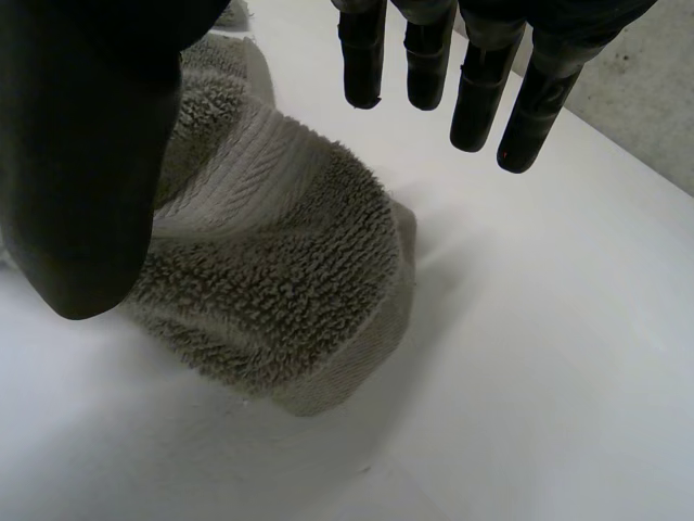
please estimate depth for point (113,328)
12.9 centimetres
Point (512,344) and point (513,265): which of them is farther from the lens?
point (513,265)
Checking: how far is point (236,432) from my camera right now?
12.3 centimetres
